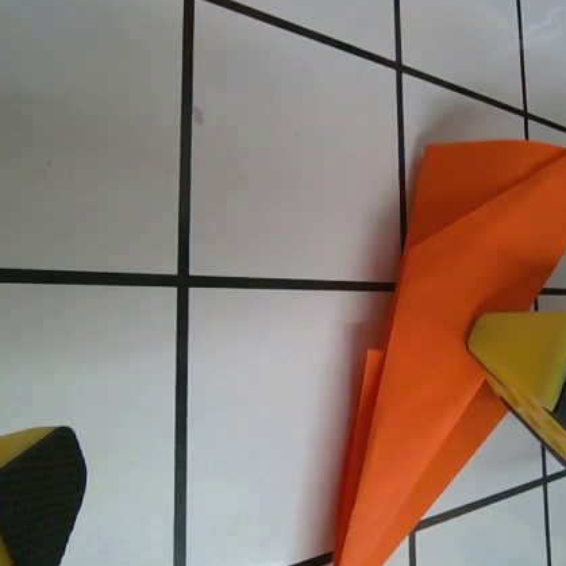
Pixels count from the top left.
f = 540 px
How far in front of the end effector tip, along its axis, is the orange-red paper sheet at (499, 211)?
About 12.5 cm along the axis.
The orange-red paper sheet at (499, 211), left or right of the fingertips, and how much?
6.2 cm to the right, approximately.
